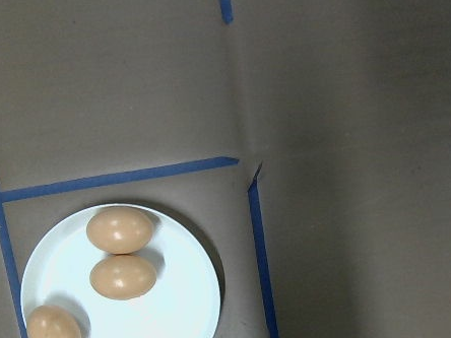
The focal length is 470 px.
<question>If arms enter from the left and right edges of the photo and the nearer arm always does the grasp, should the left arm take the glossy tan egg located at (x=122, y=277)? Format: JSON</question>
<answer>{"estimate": "yes"}</answer>
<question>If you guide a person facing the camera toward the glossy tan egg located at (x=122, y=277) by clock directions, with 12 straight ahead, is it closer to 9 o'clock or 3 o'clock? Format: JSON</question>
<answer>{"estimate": "3 o'clock"}</answer>
